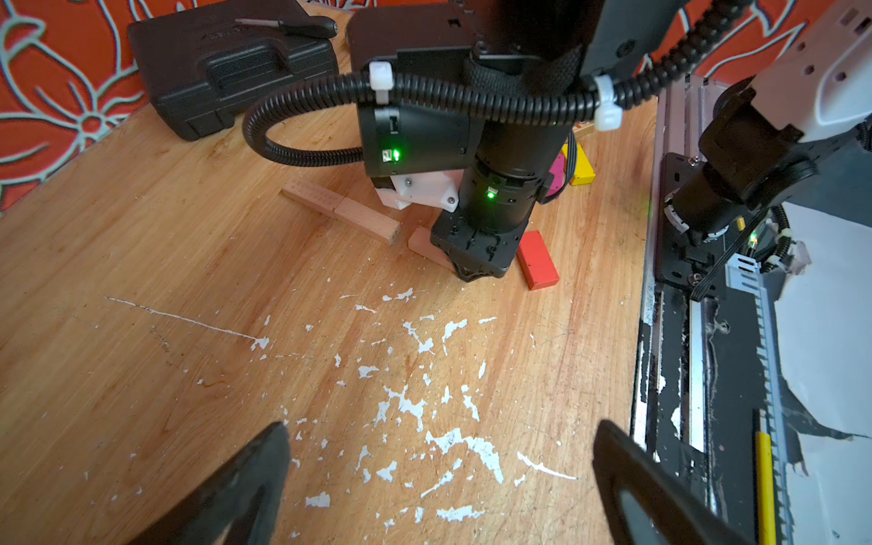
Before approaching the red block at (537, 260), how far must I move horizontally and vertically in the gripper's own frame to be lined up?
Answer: right: 10.5 cm; down: 6.1 cm
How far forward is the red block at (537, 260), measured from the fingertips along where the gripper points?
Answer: 23.7 cm
